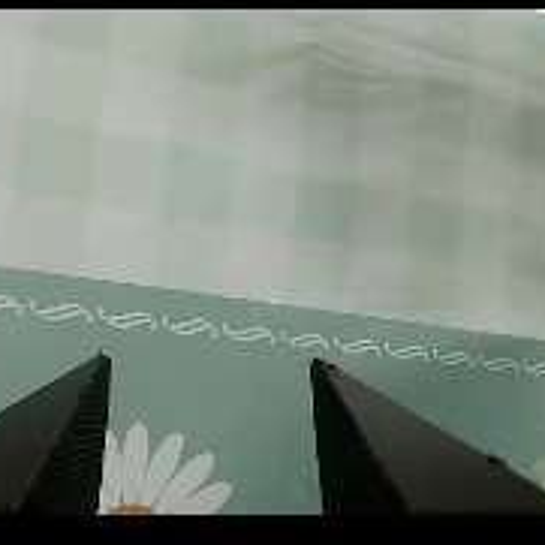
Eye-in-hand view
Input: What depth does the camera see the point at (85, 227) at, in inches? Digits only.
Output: 14.3
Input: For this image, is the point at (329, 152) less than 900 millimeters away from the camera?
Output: Yes
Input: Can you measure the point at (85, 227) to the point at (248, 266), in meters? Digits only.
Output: 0.091
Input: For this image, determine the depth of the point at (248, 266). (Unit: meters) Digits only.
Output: 0.400
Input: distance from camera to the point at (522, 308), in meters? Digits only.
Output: 0.477
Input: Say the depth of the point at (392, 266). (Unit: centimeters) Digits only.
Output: 43.9
